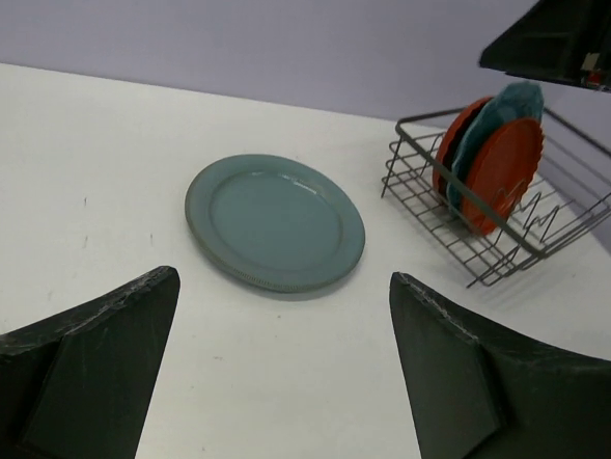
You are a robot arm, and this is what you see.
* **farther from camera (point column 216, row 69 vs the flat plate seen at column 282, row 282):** Point column 216, row 69.
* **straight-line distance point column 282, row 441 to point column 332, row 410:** 5.5 centimetres.
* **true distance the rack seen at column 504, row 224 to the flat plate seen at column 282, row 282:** 25.3 centimetres.
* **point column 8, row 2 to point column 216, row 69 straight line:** 27.4 centimetres.
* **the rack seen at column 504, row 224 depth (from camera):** 45.3 centimetres.
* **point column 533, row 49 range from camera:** 27.4 centimetres.
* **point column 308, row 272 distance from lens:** 45.0 centimetres.
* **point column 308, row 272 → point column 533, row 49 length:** 28.5 centimetres.
